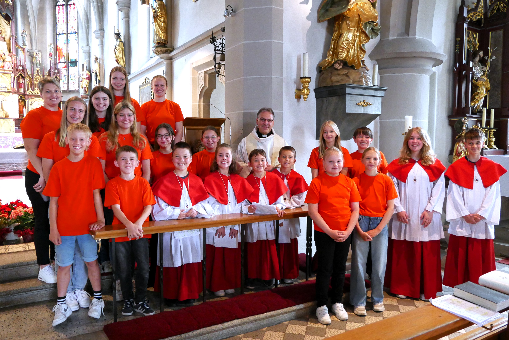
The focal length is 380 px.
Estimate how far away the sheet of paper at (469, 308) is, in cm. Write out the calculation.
Endpoints: (429, 298), (490, 321)
True span ≈ 28.9 cm
Span in the image = √((490 - 429)² + (321 - 298)²) = 65 px
Distance = focal length × true span / span in the image = 380 × 28.9 / 65 = 169.0 cm
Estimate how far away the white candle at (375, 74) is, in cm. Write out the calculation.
Endpoints: (376, 63), (374, 85)
True span ≈ 29.1 cm
Span in the image = √((376 - 374)² + (85 - 63)²) = 22 px
Distance = focal length × true span / span in the image = 380 × 29.1 / 22 = 502.6 cm
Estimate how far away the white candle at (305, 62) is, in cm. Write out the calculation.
Endpoints: (306, 52), (304, 76)
True span ≈ 30.0 cm
Span in the image = √((306 - 304)² + (76 - 52)²) = 24 px
Distance = focal length × true span / span in the image = 380 × 30.0 / 24 = 475.0 cm
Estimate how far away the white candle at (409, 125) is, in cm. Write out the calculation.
Endpoints: (407, 115), (406, 133)
True span ≈ 21.2 cm
Span in the image = √((407 - 406)² + (133 - 115)²) = 18 px
Distance = focal length × true span / span in the image = 380 × 21.2 / 18 = 447.6 cm
